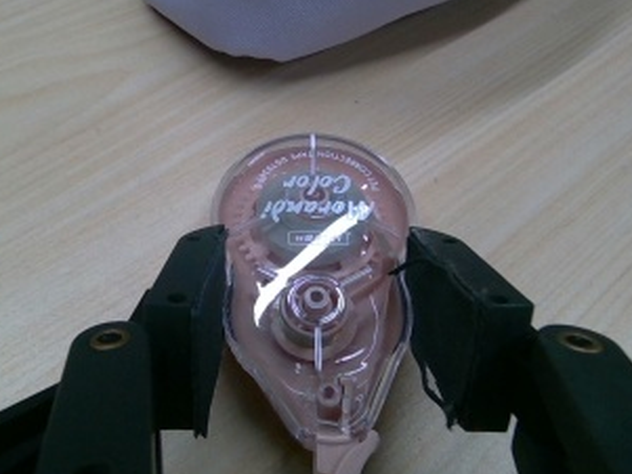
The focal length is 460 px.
Point (133, 164) is farther from the camera than point (158, 363) by 6.9 centimeters.
With point (213, 466) set to zero depth, point (570, 149) sits at 6.4 centimeters.
In this image, the depth of point (313, 431) is roughly 8.1 centimeters.
The z-distance from the camera to point (143, 347) is 6.4 centimeters.
The segment joining point (570, 149) and point (133, 164) has a length of 14.5 centimeters.
Point (17, 472) is at a depth of 5.7 centimeters.
